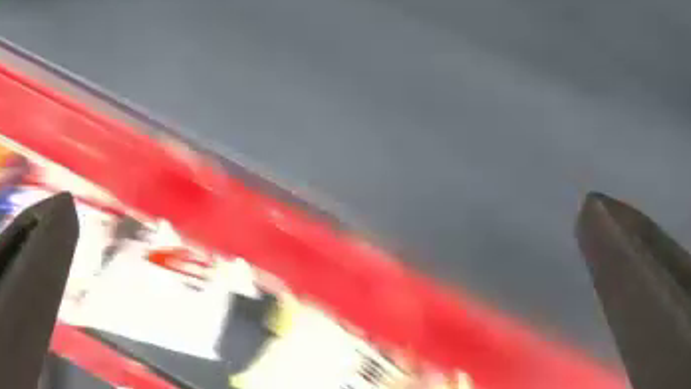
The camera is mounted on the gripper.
Q1. Given pixel (560, 100) and pixel (245, 247), return the one farther from the camera.
A1. Pixel (560, 100).

Q2. Out of pixel (425, 272) and pixel (630, 266), which is closer in?
A2. Pixel (630, 266).

Q3. Pixel (314, 20) and pixel (286, 259): which of them is farther from the lens?
A3. Pixel (314, 20).

Q4. How far is pixel (314, 20) located from pixel (286, 259) in cm? Roughly is fine.
A4. 13cm.

Q5. What's the camera depth reading for pixel (660, 133) in cm? Roughly is fine.
A5. 34cm.

